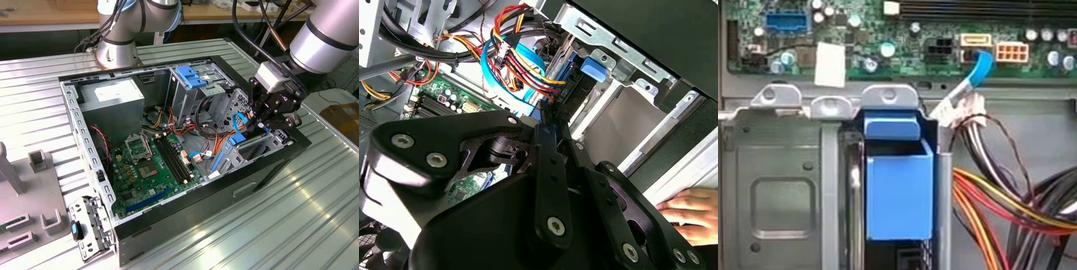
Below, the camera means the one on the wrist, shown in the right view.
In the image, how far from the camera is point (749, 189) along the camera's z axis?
310 millimetres

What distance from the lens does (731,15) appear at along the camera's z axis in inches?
11.33

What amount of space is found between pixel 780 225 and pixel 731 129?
63mm

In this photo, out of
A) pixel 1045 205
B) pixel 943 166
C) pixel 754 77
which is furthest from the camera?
pixel 754 77

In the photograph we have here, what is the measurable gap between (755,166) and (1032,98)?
0.554 feet

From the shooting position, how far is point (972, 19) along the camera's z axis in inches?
11.82

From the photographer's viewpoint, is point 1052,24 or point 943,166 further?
point 1052,24

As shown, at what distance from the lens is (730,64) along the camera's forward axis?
0.290 m

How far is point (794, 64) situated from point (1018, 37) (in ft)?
0.420

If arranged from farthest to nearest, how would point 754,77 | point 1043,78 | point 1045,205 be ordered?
point 1043,78, point 754,77, point 1045,205

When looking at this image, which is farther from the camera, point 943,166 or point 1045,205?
point 1045,205

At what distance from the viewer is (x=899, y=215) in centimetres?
16.4

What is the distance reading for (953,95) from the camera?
256mm

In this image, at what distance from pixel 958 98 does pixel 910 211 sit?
10.5 centimetres

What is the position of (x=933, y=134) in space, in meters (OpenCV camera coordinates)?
(0.012, 0.000, 0.174)

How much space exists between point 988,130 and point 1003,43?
53mm

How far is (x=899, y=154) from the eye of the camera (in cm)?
16.5

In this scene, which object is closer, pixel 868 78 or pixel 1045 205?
pixel 1045 205

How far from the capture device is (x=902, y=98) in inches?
6.34

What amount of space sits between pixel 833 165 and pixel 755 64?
0.145 metres

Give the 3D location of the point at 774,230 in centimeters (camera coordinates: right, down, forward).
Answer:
(-7.3, 5.6, 31.3)

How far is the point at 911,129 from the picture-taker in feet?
0.520

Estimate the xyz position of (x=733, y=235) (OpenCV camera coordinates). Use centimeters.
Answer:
(-9.5, 5.8, 30.9)
